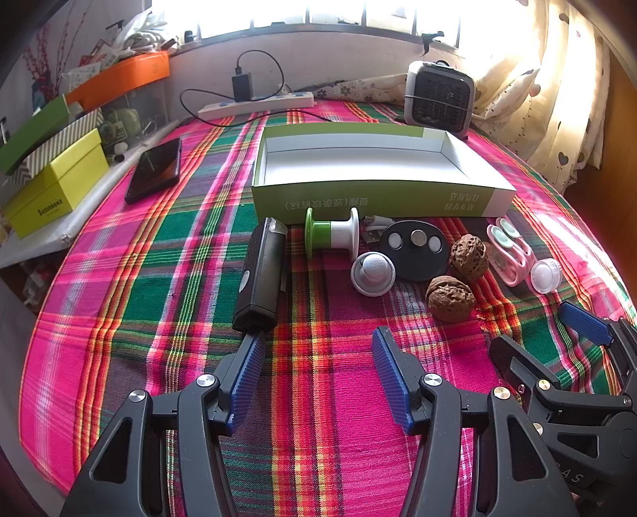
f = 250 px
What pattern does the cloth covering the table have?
Colourful plaid
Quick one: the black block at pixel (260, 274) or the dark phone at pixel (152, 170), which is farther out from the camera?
dark phone
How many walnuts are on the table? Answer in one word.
Two
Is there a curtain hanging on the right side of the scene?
Yes, there is
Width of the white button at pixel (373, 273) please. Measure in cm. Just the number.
2.6
